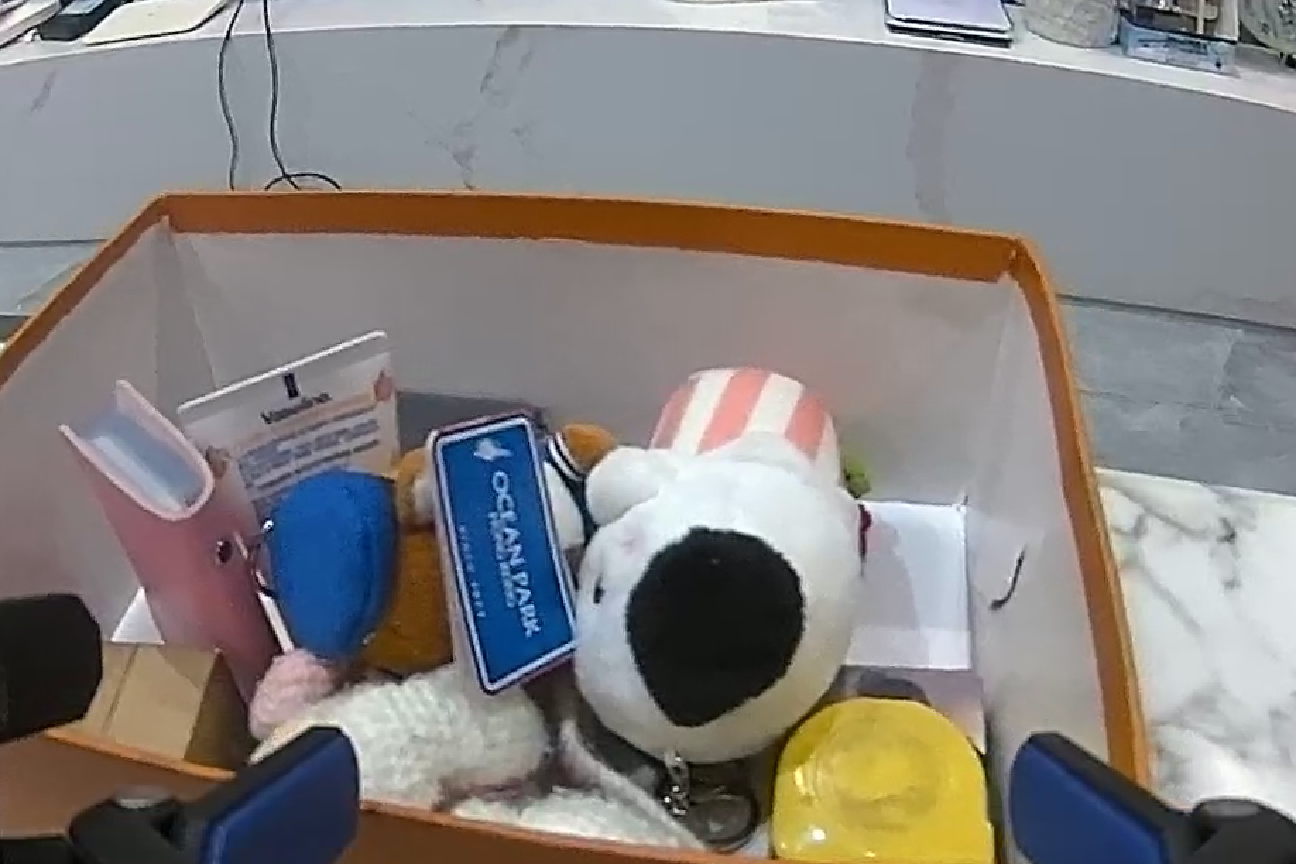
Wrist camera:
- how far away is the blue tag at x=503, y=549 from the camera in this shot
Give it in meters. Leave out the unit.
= 0.237
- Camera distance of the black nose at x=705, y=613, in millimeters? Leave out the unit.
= 221
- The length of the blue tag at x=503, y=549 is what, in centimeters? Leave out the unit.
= 5.9
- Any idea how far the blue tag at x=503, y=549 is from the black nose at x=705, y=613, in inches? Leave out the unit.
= 2.0
